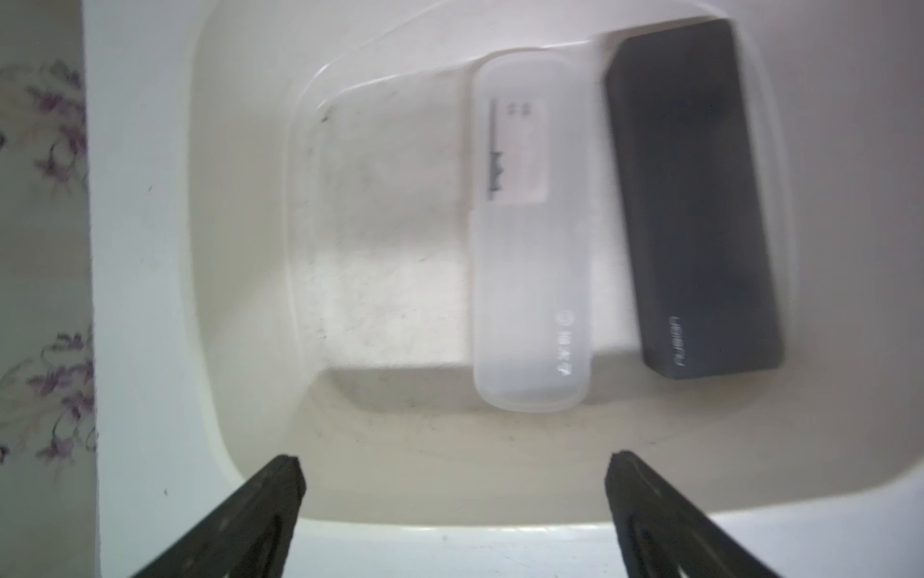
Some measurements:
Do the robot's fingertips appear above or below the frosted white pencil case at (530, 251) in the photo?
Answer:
Below.
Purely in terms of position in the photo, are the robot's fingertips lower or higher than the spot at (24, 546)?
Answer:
Higher.
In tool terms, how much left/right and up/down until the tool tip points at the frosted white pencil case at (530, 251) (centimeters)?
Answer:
Right 5.0 cm, up 0.6 cm.
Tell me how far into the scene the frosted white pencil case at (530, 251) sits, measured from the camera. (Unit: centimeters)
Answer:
22.5 cm.
